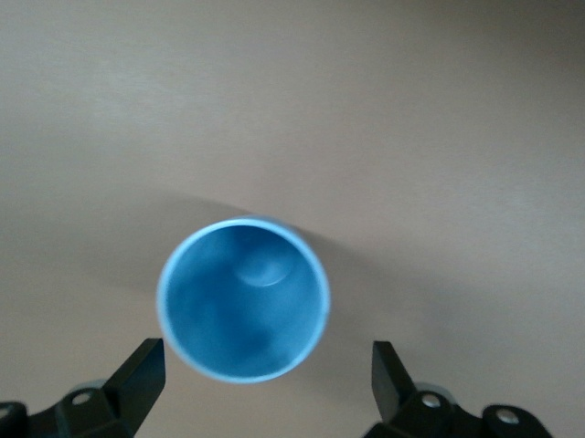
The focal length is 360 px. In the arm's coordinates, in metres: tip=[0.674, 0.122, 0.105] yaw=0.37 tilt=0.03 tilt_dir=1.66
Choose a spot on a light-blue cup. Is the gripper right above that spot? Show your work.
Light-blue cup: at (242, 300)
Spot straight below the gripper: (277, 295)
Error right in the image ≈ -0.024 m
Error up in the image ≈ -0.003 m
Image right, in the arm's axes = (cos(yaw), sin(yaw)) = (cos(0.37), sin(0.37)) = (0.932, 0.362)
Image up, in the arm's axes = (-sin(yaw), cos(yaw)) = (-0.362, 0.932)
Move = error right × image right + error up × image up = -0.024 × (0.932, 0.362) + (-0.003) × (-0.362, 0.932) = (-0.021, -0.011) m
Goal = tip + move = (0.674, 0.122) + (-0.021, -0.011) = (0.653, 0.111) m
Distance to move = √((-0.021)² + (-0.011)²) = 0.024 m
Lined up (within 0.02 m)? 0.024 ≥ 0.02, so no
